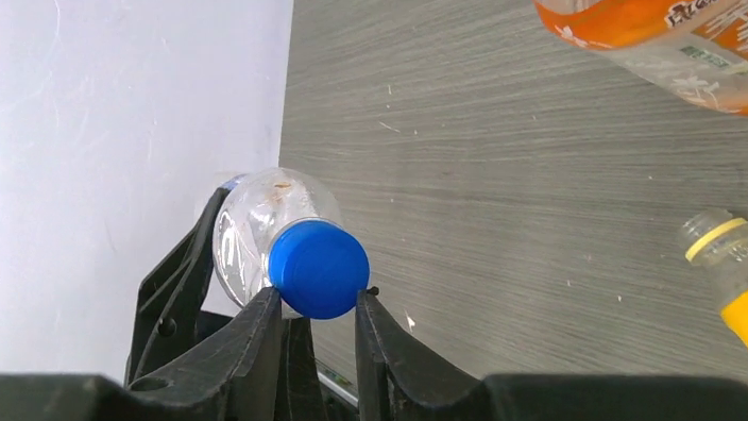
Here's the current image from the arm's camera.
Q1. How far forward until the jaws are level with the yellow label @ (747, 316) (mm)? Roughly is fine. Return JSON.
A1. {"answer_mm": 29}

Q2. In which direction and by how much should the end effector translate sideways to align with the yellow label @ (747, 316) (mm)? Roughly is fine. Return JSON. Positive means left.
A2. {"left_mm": -196}

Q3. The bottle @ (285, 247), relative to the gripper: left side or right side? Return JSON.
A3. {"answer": "left"}

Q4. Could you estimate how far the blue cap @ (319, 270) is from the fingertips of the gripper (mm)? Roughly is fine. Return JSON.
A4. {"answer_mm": 12}

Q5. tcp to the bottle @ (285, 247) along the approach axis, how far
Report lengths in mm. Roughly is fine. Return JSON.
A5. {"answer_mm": 12}

